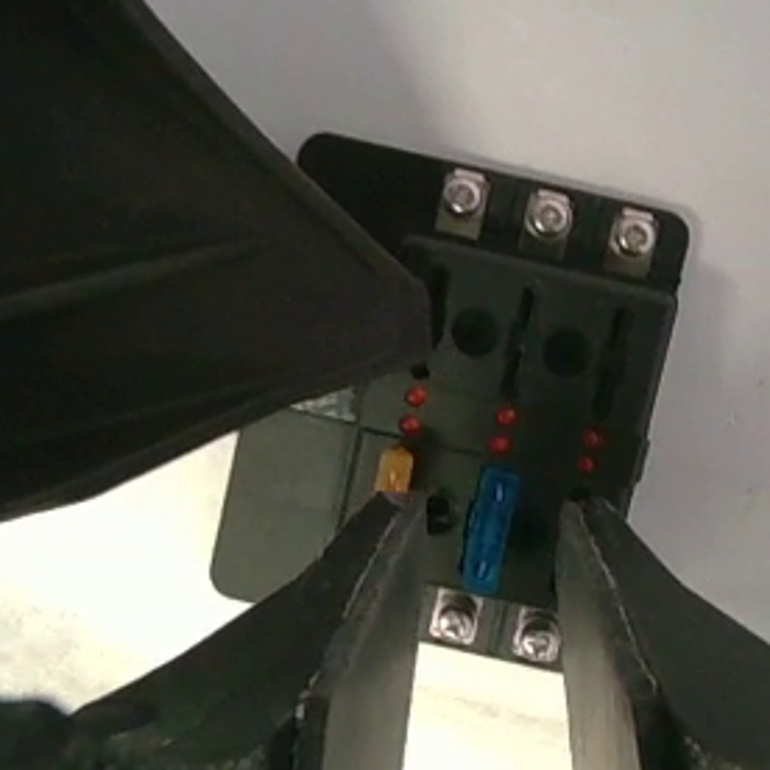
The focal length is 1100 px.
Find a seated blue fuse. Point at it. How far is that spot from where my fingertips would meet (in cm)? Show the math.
Where the fingertips would meet: at (468, 519), depth ≈ 14.9 cm
Seated blue fuse: at (497, 509), depth ≈ 17.5 cm
Ahead = object depth − fingertip depth = 17.5 − 14.9 = 2.6 cm
Right of the fingertips ≈ 0.4 cm
Down from the fingertips ≈ 0.2 cm
Distance = √(ahead² + right² + down²) = √(2.6² + 0.4² + 0.2²) = 2.6 cm
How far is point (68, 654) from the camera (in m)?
0.20
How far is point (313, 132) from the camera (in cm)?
19.1
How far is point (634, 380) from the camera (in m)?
0.17
